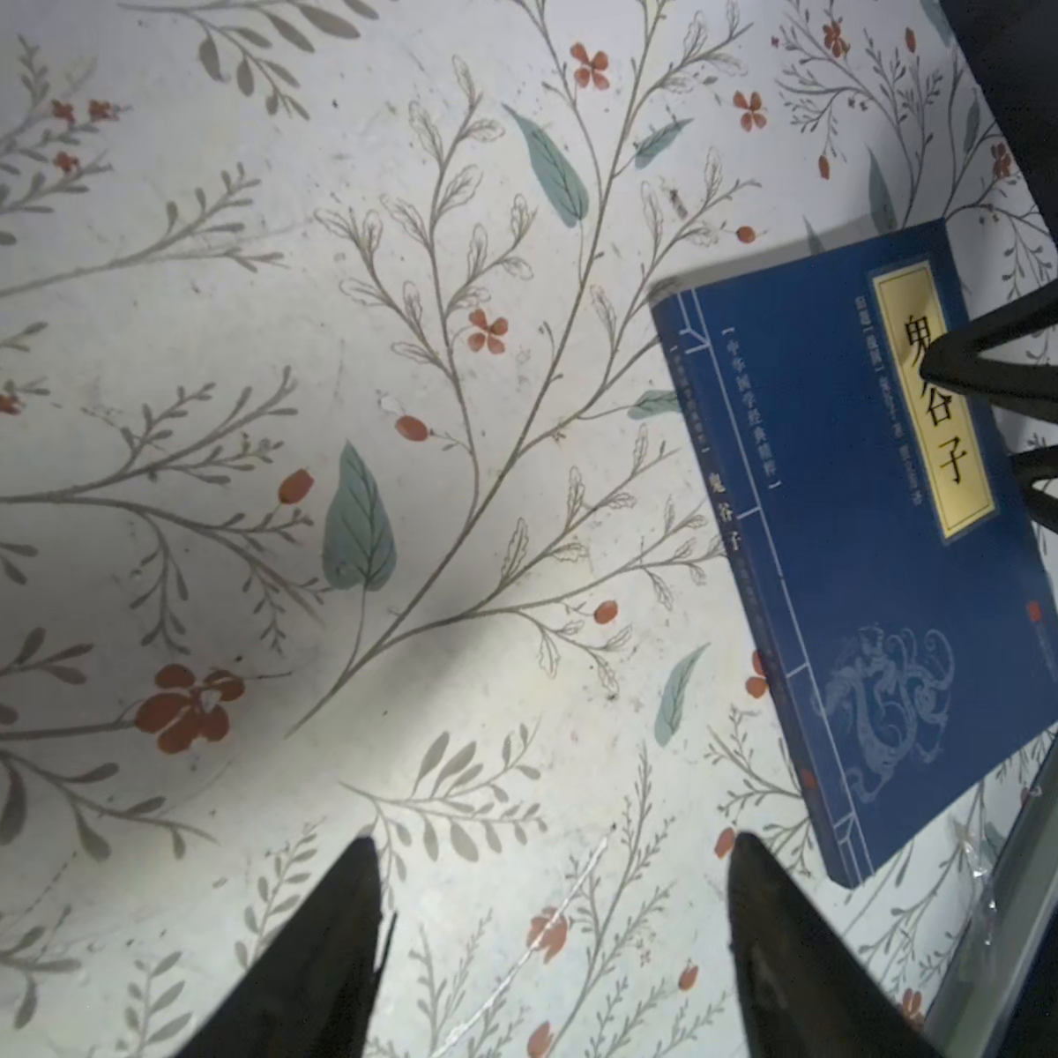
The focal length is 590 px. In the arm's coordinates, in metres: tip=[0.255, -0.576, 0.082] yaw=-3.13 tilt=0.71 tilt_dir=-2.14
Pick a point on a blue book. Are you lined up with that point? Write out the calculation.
Blue book: at (864, 494)
Where the gripper would land, going straight down: (448, 770)
Gap right in the image ≈ 0.137 m
Gap up in the image ≈ 0.072 m
Image right, in the arm's axes = (cos(yaw), sin(yaw)) = (cos(-3.13), sin(-3.13)) = (-1.000, -0.012)
Image up, in the arm's axes = (-sin(yaw), cos(yaw)) = (0.012, -1.000)
Move = gap right × image right + gap up × image up = 0.137 × (-1.000, -0.012) + 0.072 × (0.012, -1.000) = (-0.136, -0.074) m
Target = tip + move = (0.255, -0.576) + (-0.136, -0.074) = (0.119, -0.650) m
Length of the move = √((-0.136)² + (-0.074)²) = 0.155 m
Lined up (within 0.02 m)? 0.155 ≥ 0.02, so no
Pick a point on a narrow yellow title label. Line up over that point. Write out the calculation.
Narrow yellow title label: at (905, 292)
Where the gripper would land, going straight down: (448, 770)
Gap right in the image ≈ 0.160 m
Gap up in the image ≈ 0.142 m
Image right, in the arm's axes = (cos(yaw), sin(yaw)) = (cos(-3.13), sin(-3.13)) = (-1.000, -0.012)
Image up, in the arm's axes = (-sin(yaw), cos(yaw)) = (0.012, -1.000)
Move = gap right × image right + gap up × image up = 0.160 × (-1.000, -0.012) + 0.142 × (0.012, -1.000) = (-0.158, -0.144) m
Target = tip + move = (0.255, -0.576) + (-0.158, -0.144) = (0.097, -0.720) m
Length of the move = √((-0.158)² + (-0.144)²) = 0.214 m
Already lined up (within 0.02 m)? 0.214 ≥ 0.02, so no
